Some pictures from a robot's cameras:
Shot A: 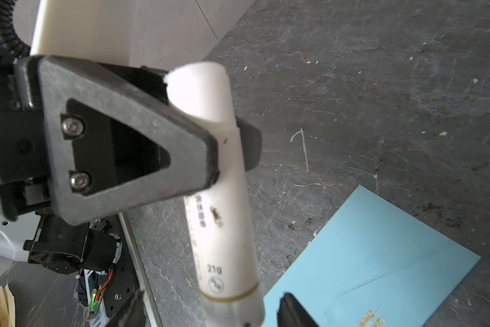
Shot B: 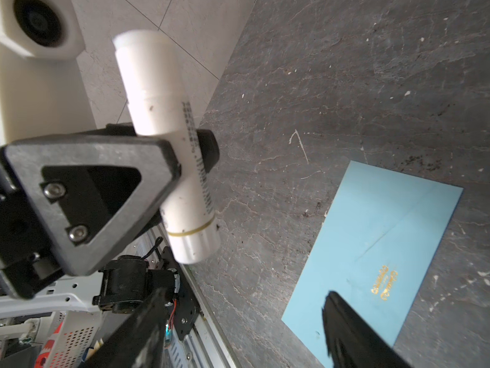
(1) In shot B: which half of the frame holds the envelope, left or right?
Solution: right
